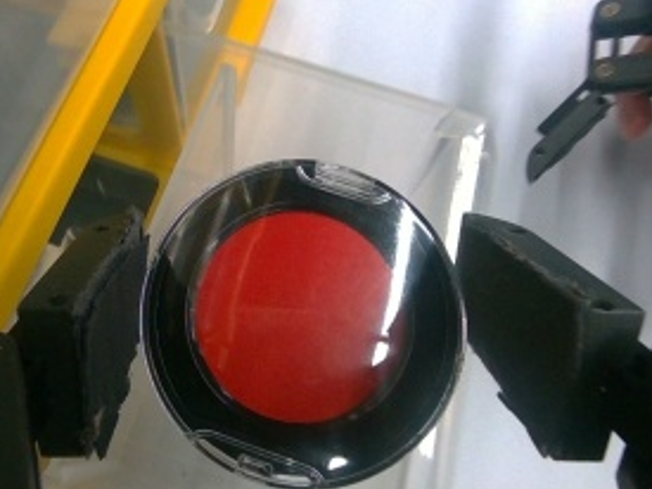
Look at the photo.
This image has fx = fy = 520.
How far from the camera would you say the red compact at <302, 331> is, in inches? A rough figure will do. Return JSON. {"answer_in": 3}
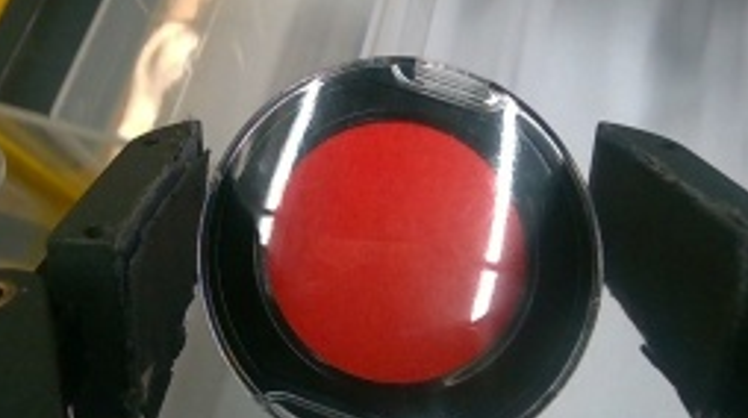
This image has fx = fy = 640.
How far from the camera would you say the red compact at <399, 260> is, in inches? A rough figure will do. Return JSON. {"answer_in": 3}
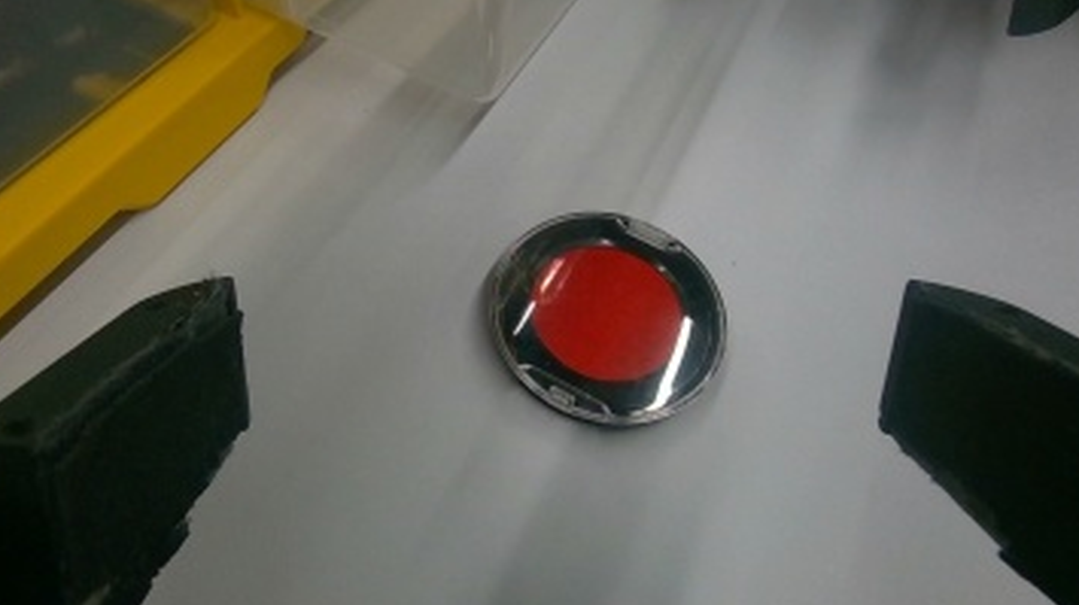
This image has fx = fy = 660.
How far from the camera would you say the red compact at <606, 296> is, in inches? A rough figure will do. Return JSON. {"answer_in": 7}
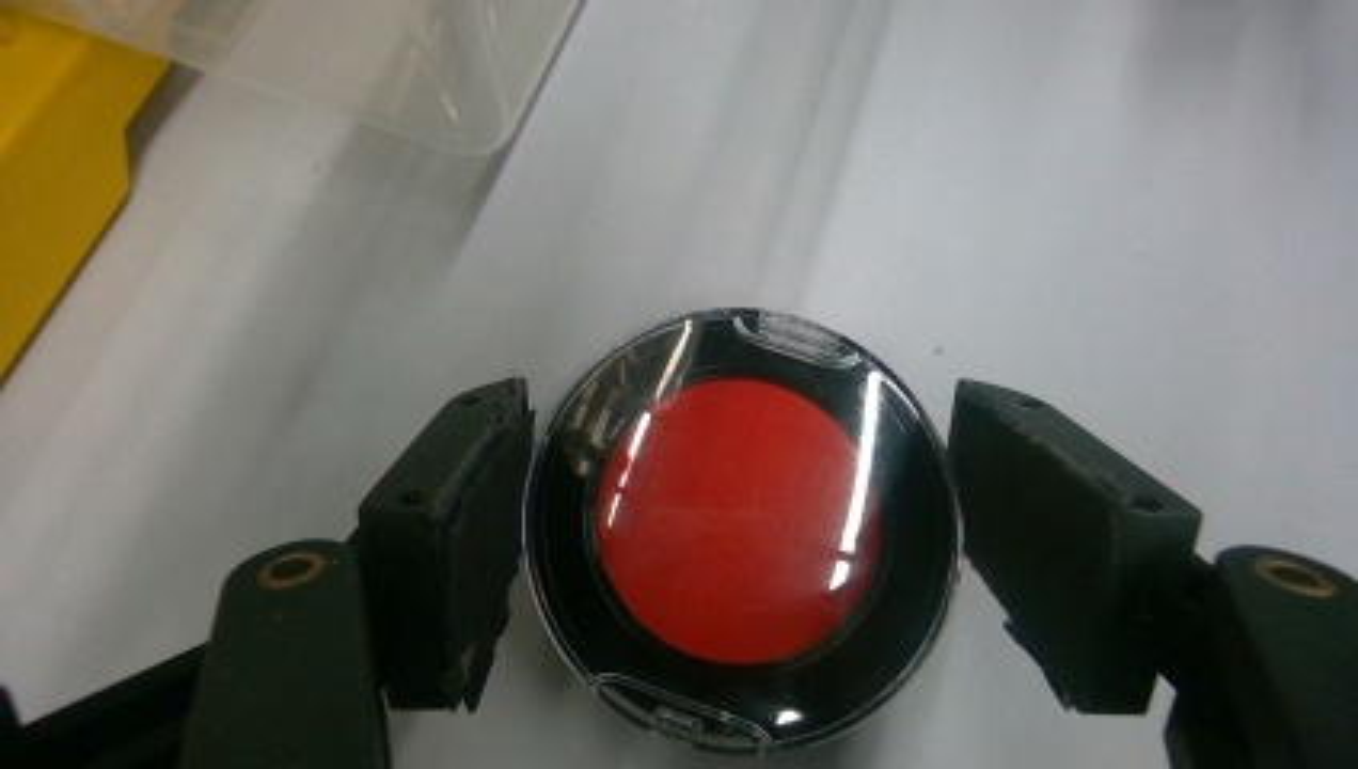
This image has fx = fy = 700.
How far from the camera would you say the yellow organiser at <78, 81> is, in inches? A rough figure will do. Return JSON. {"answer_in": 5}
